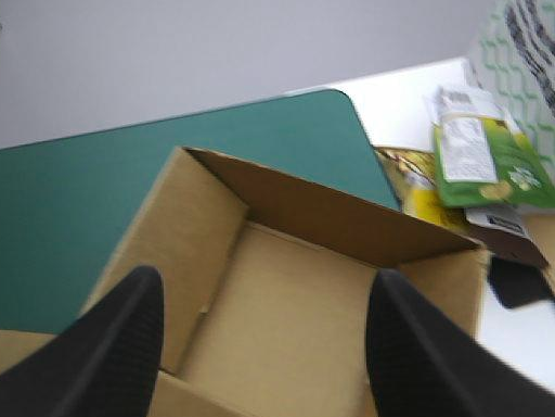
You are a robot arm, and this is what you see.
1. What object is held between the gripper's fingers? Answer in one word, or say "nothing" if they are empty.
Nothing
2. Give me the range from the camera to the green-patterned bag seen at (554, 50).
Maybe 50.1 centimetres.
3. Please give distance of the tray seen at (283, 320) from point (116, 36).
~146.2 centimetres
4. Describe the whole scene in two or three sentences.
An open, empty cardboard box sits in front of a dark green surface, with two dark gripper fingers reaching in from the bottom of the view. At the right are several colourful packets and a white item with a green pattern. A plain grey area fills the background at the top.
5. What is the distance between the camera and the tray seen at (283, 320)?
The camera is 54.3 centimetres from the tray seen at (283, 320).
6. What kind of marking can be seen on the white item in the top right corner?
It has a repeating pattern of small green marks.
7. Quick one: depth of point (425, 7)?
Looks like 178.8 centimetres.
